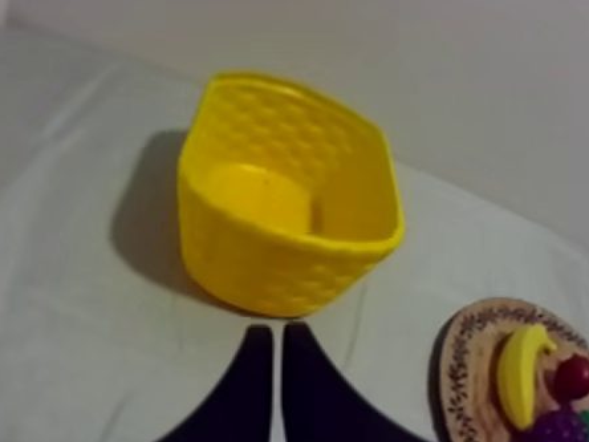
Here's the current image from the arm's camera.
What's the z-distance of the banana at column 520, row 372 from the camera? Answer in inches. That's 18.2 inches.
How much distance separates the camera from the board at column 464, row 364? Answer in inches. I'd say 19.0 inches.
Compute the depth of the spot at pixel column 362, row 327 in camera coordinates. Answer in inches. Depth: 19.1 inches.
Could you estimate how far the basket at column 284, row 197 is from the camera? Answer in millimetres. Maybe 576 millimetres.
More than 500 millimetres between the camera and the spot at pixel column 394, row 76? yep
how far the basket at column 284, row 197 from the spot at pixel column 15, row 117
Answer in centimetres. That's roughly 32.2 centimetres.
